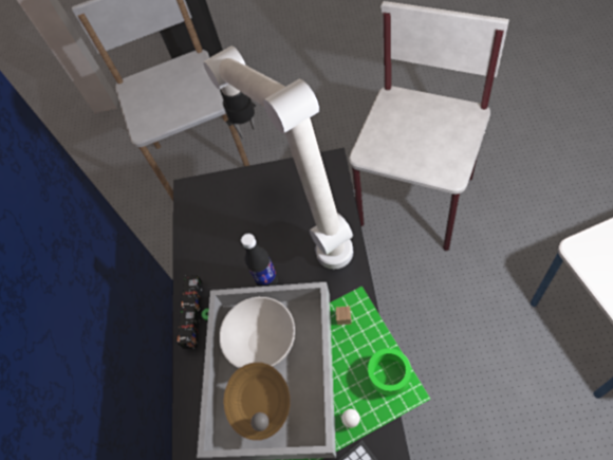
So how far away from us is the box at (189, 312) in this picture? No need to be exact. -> about 1.4 m
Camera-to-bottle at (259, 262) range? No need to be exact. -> about 1.3 m
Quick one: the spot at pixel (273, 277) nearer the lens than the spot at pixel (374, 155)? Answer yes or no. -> yes
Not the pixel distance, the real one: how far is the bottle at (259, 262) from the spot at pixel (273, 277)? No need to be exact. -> about 0.1 m
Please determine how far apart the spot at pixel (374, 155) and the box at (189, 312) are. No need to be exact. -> about 1.0 m
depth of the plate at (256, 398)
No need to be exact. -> about 1.3 m
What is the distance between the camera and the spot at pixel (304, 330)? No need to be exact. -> about 1.4 m
